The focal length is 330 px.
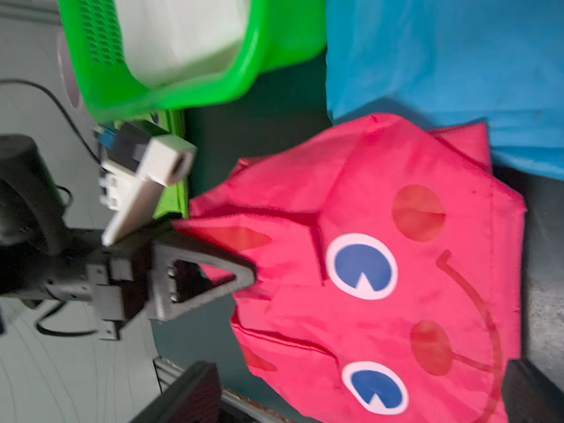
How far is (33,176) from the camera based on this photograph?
27.4cm

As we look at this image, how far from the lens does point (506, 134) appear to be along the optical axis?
0.154m

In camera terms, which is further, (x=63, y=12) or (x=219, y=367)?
(x=219, y=367)

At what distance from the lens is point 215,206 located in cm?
28.0

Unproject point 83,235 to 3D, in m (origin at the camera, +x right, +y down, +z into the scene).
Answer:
(-0.151, 0.017, 0.295)

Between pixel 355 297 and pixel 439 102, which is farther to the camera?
pixel 355 297

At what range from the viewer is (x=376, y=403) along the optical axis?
0.844 ft

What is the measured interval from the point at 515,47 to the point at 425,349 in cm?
18.4

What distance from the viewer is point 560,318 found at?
16.3 centimetres

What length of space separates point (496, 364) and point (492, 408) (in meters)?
0.030

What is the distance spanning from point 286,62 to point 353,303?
6.78 inches

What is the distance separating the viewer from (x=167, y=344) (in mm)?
704

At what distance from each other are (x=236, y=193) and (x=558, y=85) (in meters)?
0.219

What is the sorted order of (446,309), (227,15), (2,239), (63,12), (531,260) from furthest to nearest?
(63,12)
(2,239)
(227,15)
(446,309)
(531,260)

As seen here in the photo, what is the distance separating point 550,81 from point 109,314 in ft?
0.994

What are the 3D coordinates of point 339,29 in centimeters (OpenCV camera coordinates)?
(4.2, -11.9, 22.1)

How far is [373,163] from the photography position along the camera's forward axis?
206 millimetres

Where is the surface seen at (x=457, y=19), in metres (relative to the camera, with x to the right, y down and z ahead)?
(0.095, -0.097, 0.158)

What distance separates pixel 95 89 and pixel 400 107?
35.0 centimetres

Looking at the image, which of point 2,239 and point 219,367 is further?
point 219,367

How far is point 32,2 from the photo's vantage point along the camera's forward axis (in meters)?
0.754

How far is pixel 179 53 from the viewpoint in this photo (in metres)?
0.285

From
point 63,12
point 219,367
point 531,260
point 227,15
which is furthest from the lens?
point 219,367
